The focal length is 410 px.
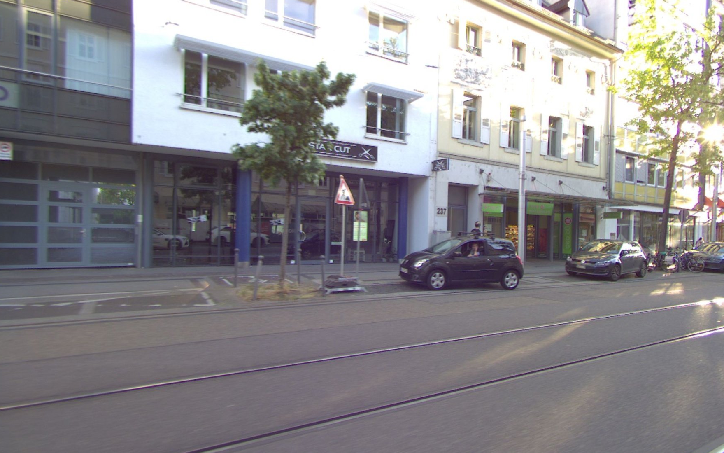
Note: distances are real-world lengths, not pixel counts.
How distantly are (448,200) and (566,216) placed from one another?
28.5ft

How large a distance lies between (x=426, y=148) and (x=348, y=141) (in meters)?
3.68

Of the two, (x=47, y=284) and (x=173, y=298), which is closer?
(x=173, y=298)

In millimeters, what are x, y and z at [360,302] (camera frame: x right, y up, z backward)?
(-21, -1515, -8356)

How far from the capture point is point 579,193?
19685mm

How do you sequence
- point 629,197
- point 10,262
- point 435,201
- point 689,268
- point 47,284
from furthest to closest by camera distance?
point 629,197 → point 689,268 → point 435,201 → point 10,262 → point 47,284

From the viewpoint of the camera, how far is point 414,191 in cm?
1768

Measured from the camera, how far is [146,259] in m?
13.0

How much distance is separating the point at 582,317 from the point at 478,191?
38.5ft

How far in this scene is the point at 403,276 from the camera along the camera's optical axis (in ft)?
37.8

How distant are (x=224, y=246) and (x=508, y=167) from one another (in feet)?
43.8

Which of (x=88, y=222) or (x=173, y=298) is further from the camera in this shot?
(x=88, y=222)

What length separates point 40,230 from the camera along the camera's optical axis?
11.9 meters

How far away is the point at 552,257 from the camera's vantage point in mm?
21551

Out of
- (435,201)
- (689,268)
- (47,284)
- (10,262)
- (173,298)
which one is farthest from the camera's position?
(689,268)

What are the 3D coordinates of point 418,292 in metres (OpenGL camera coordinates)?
(1.40, -1.58, -10.01)

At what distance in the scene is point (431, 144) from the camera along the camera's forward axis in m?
17.0

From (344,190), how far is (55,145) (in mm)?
8499

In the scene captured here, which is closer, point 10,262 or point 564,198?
point 10,262

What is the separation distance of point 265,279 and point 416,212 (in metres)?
8.49

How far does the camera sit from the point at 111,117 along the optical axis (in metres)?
11.6

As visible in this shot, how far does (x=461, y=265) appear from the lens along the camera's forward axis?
11.5 meters

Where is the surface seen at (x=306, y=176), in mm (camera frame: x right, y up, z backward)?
(-1238, 1090, -9193)
